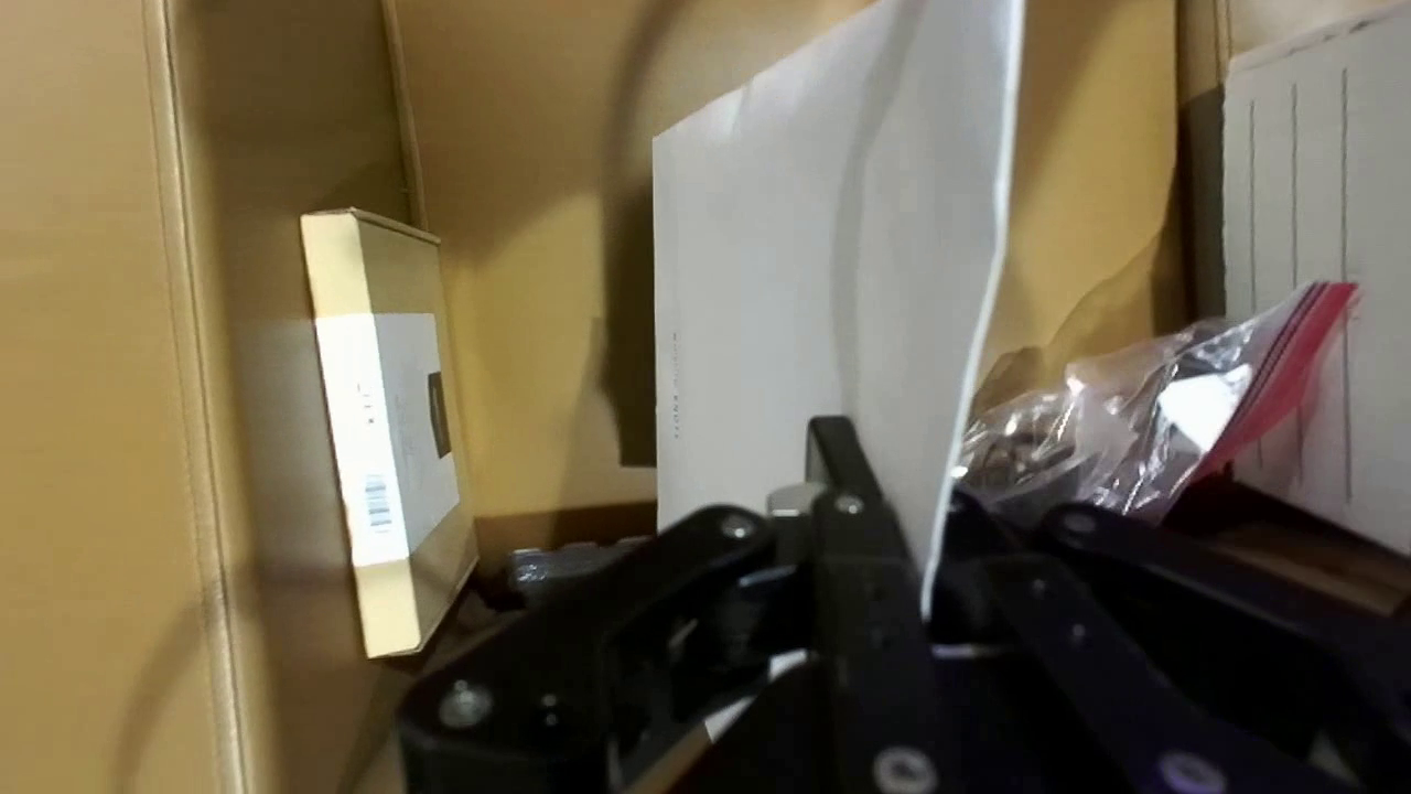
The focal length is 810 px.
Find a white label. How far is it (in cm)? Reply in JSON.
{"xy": [404, 430], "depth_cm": 42.9}
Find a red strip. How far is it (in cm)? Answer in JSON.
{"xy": [1282, 374], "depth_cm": 48.6}
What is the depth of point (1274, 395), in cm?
49.3
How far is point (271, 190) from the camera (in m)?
0.36
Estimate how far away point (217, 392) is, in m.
0.31
